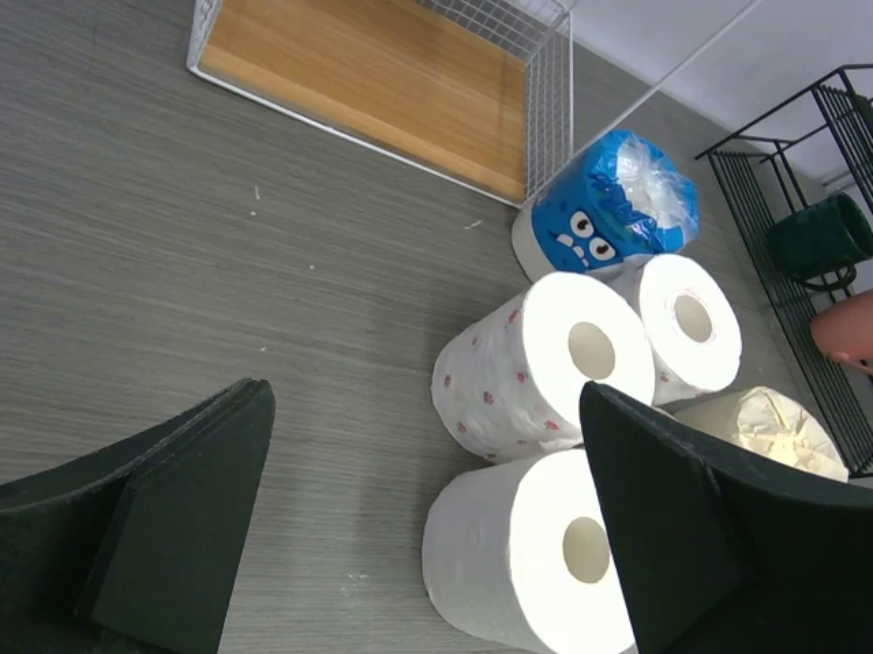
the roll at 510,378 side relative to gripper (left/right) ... right
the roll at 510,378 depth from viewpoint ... 12.4 inches
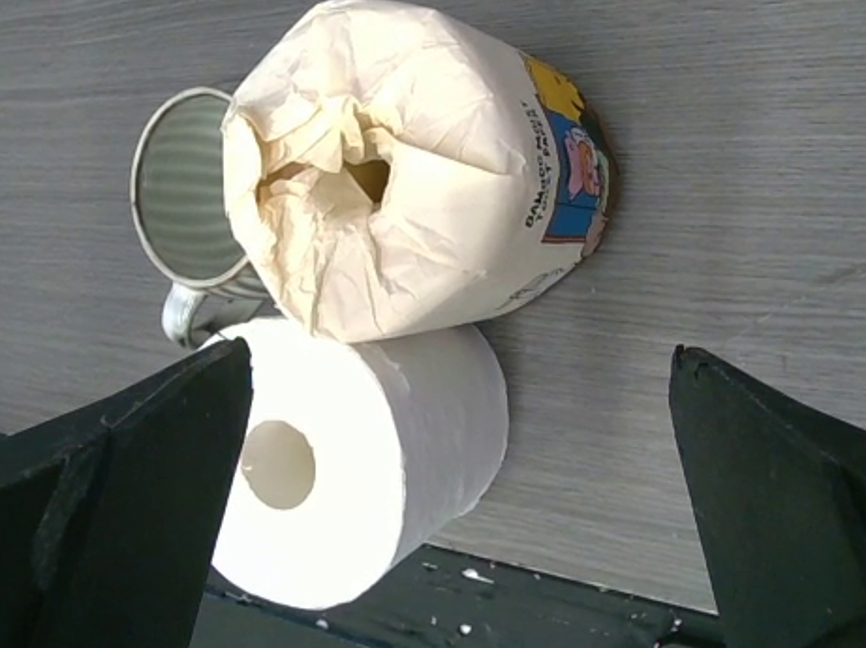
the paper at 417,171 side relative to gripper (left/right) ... left
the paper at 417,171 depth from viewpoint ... 8.8 inches
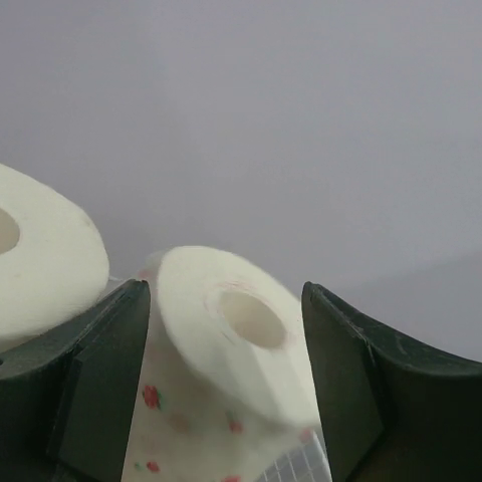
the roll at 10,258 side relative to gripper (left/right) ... left
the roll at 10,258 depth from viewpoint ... 5.2 inches
